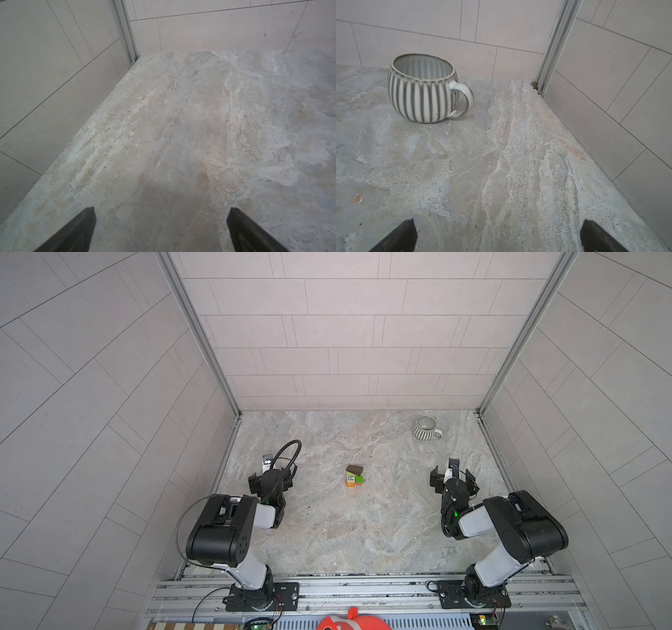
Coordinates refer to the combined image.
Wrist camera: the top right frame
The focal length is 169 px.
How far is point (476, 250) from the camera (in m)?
0.164
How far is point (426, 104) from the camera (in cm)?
23.5
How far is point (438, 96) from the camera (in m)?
0.236
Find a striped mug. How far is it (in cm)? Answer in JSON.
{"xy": [423, 88], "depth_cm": 22.4}
